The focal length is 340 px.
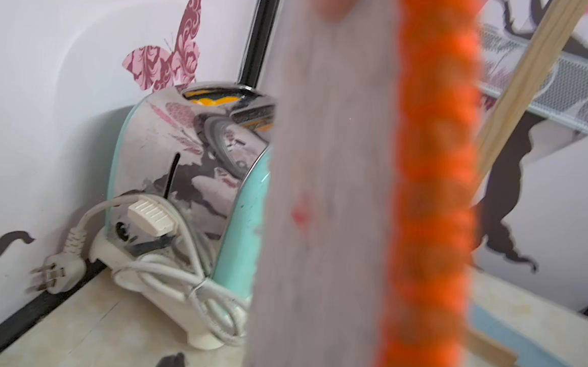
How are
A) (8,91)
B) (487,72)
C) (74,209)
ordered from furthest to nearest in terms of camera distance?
(487,72), (74,209), (8,91)

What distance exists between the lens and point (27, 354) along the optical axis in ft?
0.811

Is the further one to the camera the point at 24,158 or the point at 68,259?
the point at 68,259

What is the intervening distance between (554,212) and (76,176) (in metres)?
0.790

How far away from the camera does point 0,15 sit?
203mm

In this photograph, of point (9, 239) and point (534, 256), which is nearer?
point (9, 239)

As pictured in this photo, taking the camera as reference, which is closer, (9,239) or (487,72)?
(9,239)

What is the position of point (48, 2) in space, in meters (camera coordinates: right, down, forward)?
(-0.195, -0.135, 0.237)

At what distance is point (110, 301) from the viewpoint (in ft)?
1.061

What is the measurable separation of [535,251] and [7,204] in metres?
0.852

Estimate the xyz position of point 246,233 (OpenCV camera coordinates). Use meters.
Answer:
(-0.043, 0.040, 0.289)

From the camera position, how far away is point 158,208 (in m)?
0.289

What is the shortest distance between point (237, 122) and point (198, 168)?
0.196ft

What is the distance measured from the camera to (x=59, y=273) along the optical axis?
0.311m

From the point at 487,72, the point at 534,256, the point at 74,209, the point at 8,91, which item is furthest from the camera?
the point at 534,256

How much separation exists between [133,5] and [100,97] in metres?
0.099

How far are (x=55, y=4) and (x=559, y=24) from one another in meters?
0.443

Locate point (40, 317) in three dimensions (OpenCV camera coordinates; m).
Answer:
(-0.244, 0.122, 0.287)

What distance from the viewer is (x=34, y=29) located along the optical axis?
0.232m

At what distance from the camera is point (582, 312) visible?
0.765 m

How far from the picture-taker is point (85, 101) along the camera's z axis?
1.019 ft

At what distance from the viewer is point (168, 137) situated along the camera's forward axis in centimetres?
29.5

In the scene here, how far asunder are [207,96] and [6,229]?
0.227 m
